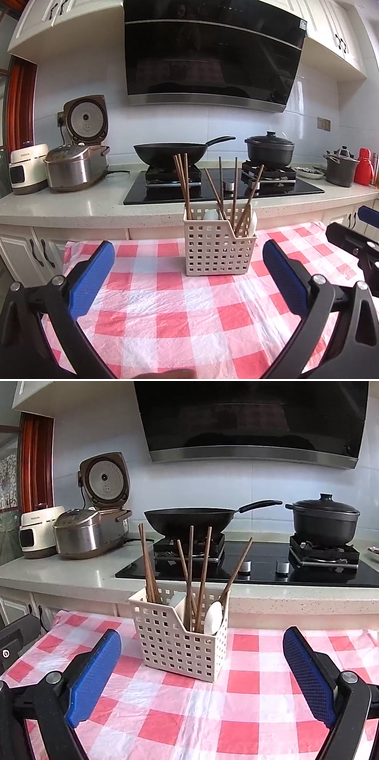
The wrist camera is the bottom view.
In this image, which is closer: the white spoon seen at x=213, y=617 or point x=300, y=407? the white spoon seen at x=213, y=617
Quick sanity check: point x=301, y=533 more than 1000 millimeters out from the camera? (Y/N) N
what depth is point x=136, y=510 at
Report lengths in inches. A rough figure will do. approximately 43 inches
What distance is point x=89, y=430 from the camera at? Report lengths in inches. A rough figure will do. approximately 39 inches
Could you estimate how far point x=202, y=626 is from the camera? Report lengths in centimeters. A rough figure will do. approximately 36 centimeters
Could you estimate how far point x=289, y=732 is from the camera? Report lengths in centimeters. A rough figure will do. approximately 24 centimeters
